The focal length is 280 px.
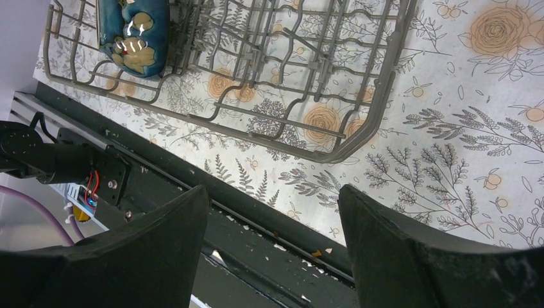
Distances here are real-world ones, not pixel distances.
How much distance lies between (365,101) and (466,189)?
121mm

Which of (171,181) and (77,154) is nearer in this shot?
(171,181)

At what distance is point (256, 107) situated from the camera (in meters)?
0.335

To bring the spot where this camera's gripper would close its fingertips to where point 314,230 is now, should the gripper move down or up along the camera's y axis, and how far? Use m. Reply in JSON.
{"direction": "down", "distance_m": 0.064}

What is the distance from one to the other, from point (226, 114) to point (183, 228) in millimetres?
260

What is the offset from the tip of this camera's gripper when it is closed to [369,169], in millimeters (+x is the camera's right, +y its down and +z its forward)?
(95, -6, 128)

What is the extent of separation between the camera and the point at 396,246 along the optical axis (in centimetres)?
7.8

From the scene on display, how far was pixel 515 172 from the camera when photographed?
22.7 cm

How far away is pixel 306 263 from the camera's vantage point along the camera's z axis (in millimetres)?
301

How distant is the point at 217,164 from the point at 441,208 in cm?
25.1

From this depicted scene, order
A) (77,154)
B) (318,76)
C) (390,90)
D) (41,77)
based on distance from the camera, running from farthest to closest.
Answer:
(41,77)
(77,154)
(318,76)
(390,90)

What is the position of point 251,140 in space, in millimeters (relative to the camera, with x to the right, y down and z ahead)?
(-26, -19, 306)

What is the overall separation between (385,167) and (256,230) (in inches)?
6.42

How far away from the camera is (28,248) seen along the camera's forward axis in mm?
560

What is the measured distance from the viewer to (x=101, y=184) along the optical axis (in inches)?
17.49

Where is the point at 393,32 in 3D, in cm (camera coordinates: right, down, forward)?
(11.5, -12.1, 26.6)

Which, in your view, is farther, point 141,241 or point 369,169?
point 369,169

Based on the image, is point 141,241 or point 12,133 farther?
point 12,133

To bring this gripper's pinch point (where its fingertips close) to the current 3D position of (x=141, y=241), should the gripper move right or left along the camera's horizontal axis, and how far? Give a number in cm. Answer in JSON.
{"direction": "left", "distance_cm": 3.6}

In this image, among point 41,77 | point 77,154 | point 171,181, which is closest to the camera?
point 171,181

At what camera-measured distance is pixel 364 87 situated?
274mm

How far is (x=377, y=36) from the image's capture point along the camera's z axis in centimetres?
26.6

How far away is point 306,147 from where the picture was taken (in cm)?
30.7

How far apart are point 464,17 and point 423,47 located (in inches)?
1.55

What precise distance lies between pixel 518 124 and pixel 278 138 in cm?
21.8

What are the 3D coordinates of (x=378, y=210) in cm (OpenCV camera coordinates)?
(3.8, 2.0, 10.2)

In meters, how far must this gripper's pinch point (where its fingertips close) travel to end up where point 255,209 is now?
0.203
